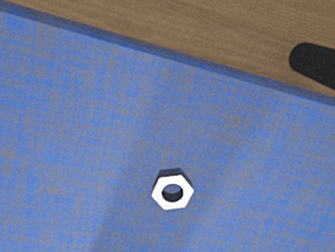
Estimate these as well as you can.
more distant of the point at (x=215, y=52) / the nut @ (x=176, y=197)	The point at (x=215, y=52)
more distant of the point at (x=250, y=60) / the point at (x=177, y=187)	The point at (x=250, y=60)
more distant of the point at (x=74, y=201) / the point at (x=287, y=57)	The point at (x=287, y=57)
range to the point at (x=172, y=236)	19 cm
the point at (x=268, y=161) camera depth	18 cm
